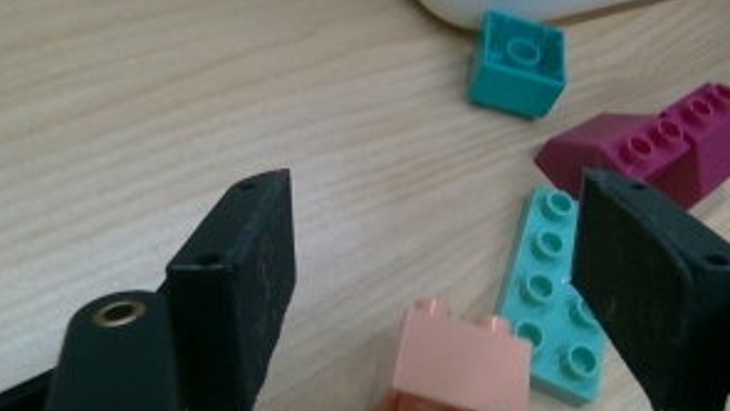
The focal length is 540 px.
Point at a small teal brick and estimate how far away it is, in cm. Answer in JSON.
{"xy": [520, 50], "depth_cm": 20.7}
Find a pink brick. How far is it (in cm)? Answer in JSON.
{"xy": [454, 389], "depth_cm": 11.7}
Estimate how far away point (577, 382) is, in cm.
14.8
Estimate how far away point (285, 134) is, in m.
0.186
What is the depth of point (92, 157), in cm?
16.8
